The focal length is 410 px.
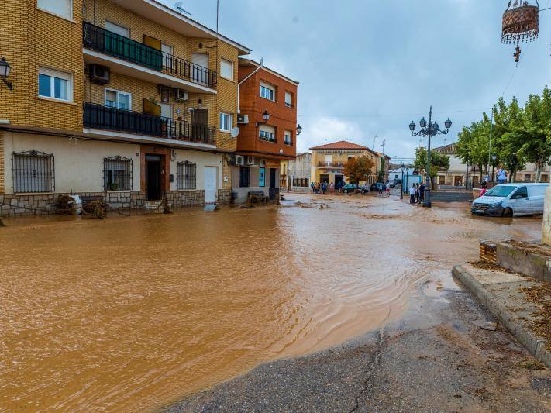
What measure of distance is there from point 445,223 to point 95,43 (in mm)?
14948

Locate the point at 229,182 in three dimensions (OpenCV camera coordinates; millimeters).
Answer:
(-2693, -1390, 23493)

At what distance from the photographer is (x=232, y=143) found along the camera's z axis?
74.5 feet

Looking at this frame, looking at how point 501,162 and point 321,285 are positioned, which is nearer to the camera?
point 321,285

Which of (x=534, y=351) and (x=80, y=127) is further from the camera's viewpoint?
(x=80, y=127)

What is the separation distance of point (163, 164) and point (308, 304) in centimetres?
1537

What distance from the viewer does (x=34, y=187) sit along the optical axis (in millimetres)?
13719

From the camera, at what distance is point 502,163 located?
4003cm

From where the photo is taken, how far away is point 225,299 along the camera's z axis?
534 centimetres

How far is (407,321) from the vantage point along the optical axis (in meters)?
4.66

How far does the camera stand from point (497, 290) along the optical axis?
5.31 meters

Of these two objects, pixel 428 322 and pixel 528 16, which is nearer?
pixel 428 322

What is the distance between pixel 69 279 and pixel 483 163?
144ft

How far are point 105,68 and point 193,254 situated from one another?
35.9ft

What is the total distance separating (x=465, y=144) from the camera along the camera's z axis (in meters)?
48.2

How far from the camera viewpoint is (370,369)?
339 centimetres

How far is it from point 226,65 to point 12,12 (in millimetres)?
11413

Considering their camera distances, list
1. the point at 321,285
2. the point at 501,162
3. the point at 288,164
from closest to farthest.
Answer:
the point at 321,285, the point at 501,162, the point at 288,164

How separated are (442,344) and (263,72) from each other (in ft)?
76.1

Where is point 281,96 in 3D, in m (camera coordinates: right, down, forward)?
(0.40, -7.33, 27.16)

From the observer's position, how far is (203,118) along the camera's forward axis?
2098 cm

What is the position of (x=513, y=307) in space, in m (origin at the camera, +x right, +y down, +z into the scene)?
(2.65, 1.12, 4.61)

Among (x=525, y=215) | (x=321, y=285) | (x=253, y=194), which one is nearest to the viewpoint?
(x=321, y=285)
